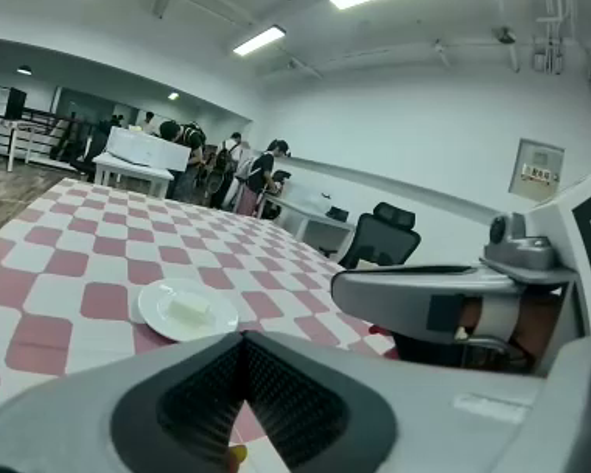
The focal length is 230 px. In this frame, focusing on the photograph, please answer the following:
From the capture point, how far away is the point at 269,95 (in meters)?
4.66

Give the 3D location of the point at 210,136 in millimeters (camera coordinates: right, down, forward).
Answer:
(-1924, -2392, 4993)

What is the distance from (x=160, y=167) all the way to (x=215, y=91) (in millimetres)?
3316

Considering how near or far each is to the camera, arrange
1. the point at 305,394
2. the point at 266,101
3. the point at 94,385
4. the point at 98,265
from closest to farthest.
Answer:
the point at 94,385
the point at 305,394
the point at 98,265
the point at 266,101

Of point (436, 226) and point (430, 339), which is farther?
point (436, 226)

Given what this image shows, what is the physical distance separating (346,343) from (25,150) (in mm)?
5300

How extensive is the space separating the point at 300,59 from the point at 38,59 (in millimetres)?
5100

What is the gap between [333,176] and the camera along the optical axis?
3432 mm

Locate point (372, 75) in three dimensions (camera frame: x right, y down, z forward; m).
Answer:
(1.224, -2.286, 3.044)

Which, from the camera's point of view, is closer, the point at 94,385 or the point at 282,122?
the point at 94,385

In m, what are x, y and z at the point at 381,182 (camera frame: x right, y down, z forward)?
(1.093, -0.653, 2.937)

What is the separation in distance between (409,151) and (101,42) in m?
5.01

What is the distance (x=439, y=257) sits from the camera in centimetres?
239.4

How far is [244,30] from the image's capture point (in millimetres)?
2949

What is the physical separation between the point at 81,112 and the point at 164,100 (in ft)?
5.95

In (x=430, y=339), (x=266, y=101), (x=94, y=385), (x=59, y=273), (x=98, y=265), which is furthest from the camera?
(x=266, y=101)

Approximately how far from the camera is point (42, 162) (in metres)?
2.50

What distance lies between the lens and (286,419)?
8.0 centimetres

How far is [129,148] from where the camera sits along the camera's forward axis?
4.728ft

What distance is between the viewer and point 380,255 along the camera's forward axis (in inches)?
76.22

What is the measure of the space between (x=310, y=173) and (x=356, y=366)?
3.81m

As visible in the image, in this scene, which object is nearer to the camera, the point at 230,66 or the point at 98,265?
the point at 98,265

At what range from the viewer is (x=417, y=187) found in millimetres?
2605
